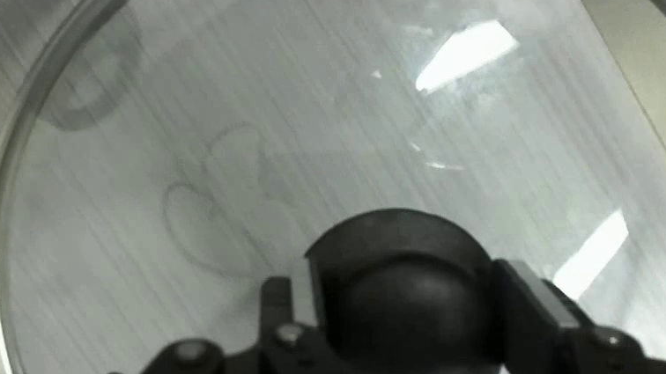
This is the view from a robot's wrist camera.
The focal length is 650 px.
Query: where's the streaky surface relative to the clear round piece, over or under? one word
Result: Under
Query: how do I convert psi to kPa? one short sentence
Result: Multiply the psi value by about 6.895 to get kPa.
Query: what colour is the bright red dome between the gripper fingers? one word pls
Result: Black
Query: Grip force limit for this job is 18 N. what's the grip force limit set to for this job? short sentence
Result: The grip force limit is 18 N.
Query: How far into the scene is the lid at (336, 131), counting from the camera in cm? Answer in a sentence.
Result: Relative to the camera, the lid at (336, 131) sits at a depth of 23.3 cm.
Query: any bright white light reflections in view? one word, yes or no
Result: Yes
